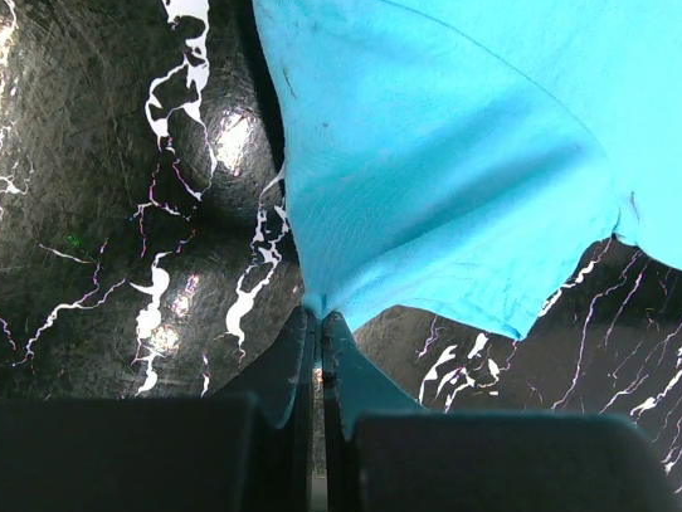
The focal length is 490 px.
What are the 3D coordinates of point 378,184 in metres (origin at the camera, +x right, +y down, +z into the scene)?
(0.013, -0.026, 0.179)

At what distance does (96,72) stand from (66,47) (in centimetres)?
1.0

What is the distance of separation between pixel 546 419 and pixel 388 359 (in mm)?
197

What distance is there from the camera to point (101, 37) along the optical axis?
0.477ft

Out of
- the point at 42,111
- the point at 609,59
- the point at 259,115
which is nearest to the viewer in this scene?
the point at 42,111

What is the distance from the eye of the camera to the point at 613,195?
23.9cm

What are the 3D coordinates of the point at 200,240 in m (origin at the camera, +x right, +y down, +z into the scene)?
(-0.051, -0.005, 0.177)

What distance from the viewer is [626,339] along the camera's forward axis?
0.290 m

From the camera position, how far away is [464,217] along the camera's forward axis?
0.190 meters

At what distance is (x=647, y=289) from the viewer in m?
0.282

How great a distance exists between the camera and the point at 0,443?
0.105 ft

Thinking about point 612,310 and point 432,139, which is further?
point 612,310

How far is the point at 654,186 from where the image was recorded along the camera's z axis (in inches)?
9.70

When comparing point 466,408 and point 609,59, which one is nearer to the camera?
point 609,59

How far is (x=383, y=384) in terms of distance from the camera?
9.0cm

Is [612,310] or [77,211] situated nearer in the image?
[77,211]

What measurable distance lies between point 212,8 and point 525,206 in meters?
0.138

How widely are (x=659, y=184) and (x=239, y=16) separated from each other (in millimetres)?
215

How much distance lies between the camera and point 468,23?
0.187 metres

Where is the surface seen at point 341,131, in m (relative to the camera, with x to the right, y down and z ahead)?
(0.000, -0.044, 0.174)

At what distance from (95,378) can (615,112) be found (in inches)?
9.74

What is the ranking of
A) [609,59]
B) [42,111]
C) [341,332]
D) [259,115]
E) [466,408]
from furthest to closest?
[466,408]
[609,59]
[259,115]
[42,111]
[341,332]

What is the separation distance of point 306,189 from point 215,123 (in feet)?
0.124
